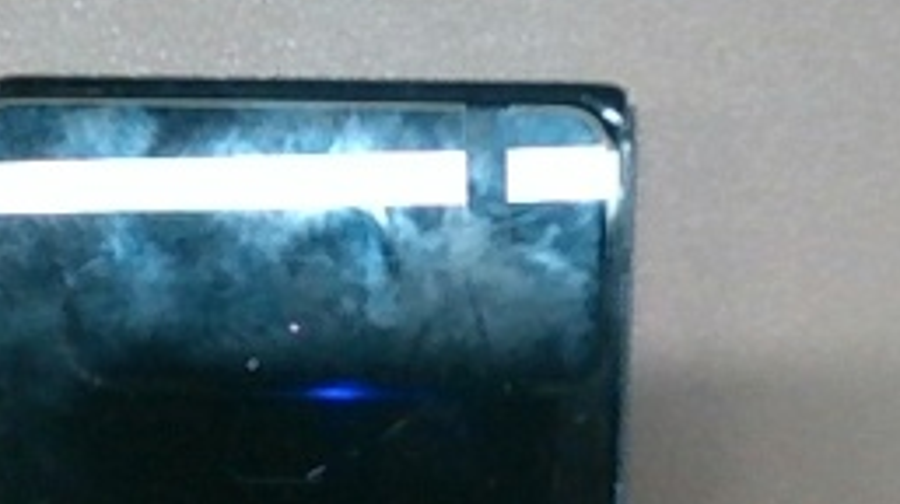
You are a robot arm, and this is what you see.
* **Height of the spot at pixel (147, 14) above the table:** 0.000 meters
